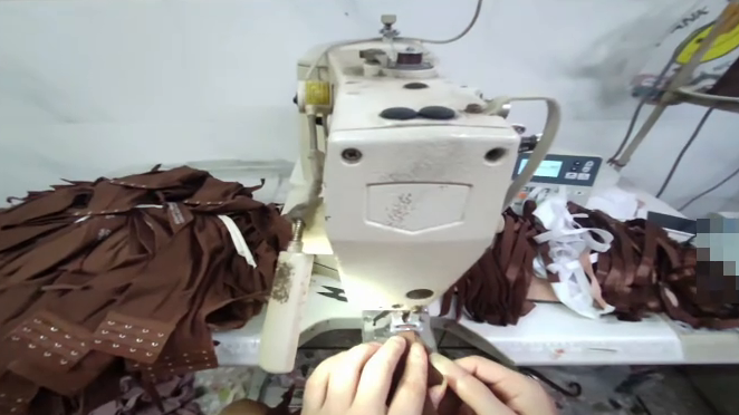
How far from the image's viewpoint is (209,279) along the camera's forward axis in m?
0.41

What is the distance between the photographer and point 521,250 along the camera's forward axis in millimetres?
536

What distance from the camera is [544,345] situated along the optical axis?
44.7 cm

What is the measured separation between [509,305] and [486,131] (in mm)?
408

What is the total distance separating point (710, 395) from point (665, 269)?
102.9cm

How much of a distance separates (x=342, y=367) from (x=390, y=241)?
162 mm

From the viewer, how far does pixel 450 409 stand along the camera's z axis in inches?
10.62

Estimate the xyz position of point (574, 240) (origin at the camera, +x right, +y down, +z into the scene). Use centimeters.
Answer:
(32.3, 7.0, 56.5)

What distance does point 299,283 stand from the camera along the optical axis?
207 mm

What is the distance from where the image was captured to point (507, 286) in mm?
488

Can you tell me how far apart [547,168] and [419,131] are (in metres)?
0.64

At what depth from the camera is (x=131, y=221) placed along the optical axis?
467 millimetres

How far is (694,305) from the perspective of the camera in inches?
19.58

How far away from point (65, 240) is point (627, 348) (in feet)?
2.41

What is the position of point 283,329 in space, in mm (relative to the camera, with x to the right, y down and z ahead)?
(-51, 96, 201)

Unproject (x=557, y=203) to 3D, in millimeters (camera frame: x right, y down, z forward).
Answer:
(309, -8, 596)

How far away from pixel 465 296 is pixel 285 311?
354 mm

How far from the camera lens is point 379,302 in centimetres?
24.0
